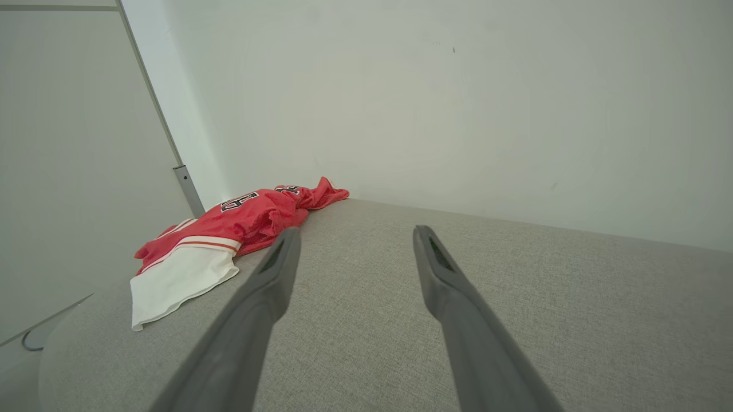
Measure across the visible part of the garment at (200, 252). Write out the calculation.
True size ≈ 37.6 cm
Opposite edges: (132, 292), (325, 179)
Apparent size = √((325 − 132)² + (292 − 179)²) = 224 px
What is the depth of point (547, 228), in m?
0.36
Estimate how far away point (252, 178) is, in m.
1.05
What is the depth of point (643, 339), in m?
0.20
